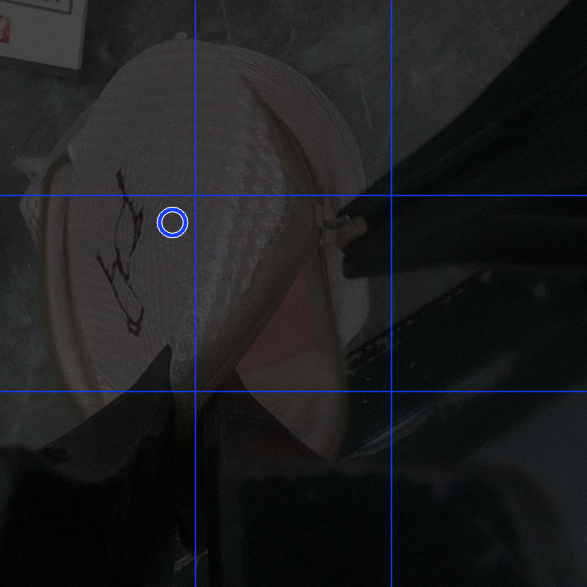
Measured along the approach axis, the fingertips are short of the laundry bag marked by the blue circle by 0.026m.
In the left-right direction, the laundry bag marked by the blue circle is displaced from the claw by 0.007m to the left.
